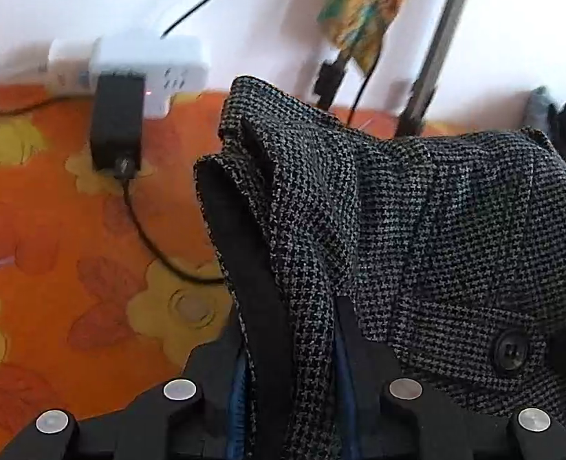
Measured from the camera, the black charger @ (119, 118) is 11 inches away.
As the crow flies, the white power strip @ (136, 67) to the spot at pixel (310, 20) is 7 inches.
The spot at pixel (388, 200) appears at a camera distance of 5 inches.
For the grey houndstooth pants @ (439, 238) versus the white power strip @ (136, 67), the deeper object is the white power strip.
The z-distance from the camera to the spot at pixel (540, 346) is 5 inches.
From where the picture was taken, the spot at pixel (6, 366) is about 7 inches away.
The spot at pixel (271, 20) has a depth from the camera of 14 inches.
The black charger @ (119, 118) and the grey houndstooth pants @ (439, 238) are 9 inches apart.
